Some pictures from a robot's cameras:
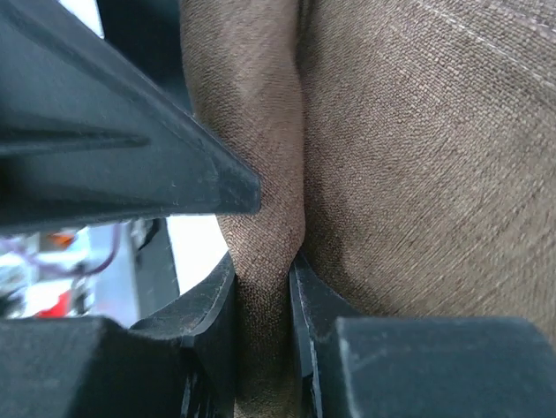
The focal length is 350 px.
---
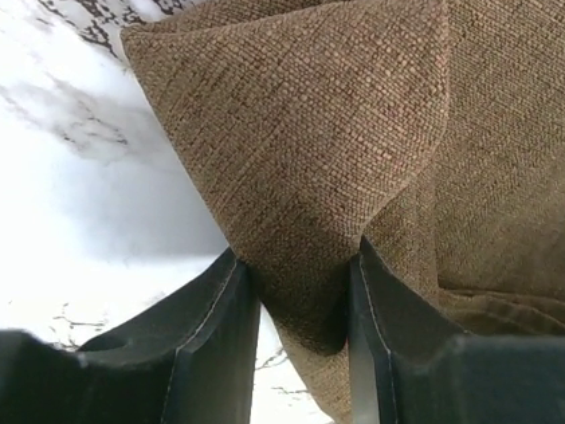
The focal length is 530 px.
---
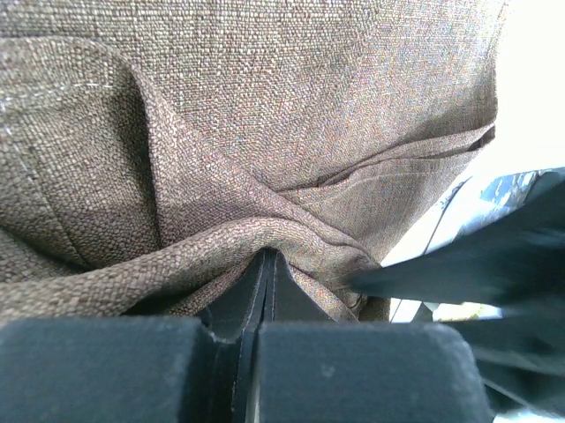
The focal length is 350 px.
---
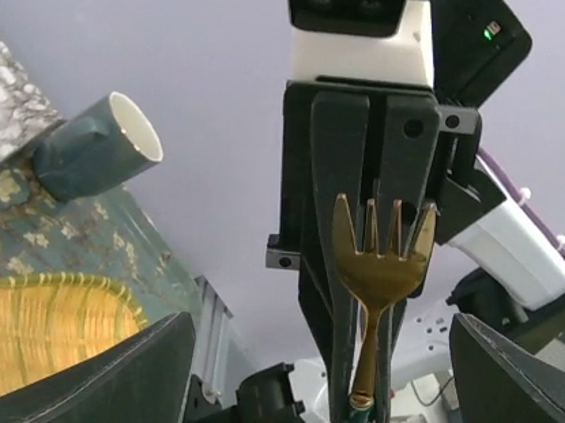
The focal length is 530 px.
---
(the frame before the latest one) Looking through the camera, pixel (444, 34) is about 17.1cm away.
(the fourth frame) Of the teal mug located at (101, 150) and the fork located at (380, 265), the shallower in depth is the fork.
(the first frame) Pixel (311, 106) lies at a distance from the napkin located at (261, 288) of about 7.3cm.
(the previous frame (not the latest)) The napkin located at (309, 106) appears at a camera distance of 13.1cm.
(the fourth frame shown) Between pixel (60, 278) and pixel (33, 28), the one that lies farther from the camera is pixel (33, 28).
